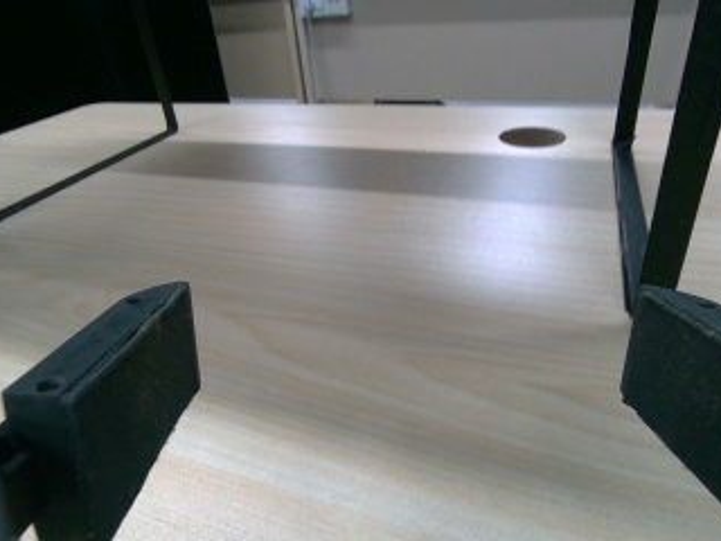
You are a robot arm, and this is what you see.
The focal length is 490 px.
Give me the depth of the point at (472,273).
22.3 centimetres
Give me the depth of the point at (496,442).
14.7 centimetres
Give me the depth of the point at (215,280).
23.7 centimetres
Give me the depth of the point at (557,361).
17.3 centimetres
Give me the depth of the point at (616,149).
31.5 centimetres
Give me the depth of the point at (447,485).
13.7 centimetres
